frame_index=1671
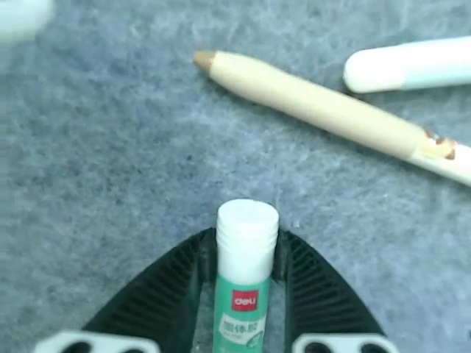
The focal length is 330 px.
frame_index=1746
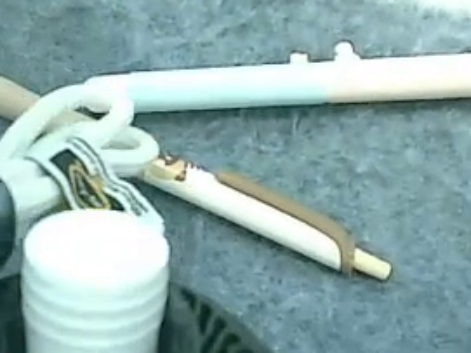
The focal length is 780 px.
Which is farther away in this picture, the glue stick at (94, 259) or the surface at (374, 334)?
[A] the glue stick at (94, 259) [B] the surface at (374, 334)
[B]
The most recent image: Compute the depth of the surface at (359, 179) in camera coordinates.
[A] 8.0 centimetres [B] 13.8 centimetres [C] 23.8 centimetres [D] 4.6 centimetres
[C]
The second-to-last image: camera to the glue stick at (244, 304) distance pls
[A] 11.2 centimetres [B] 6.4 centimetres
[A]
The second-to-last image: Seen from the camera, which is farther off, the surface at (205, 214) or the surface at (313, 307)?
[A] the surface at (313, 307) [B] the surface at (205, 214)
[B]
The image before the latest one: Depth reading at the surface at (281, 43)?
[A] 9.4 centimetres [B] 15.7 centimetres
[A]
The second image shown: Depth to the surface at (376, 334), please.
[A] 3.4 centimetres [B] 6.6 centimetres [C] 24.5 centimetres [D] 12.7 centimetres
[C]
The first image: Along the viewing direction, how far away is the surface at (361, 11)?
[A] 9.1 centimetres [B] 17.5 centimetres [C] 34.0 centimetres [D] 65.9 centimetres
[A]
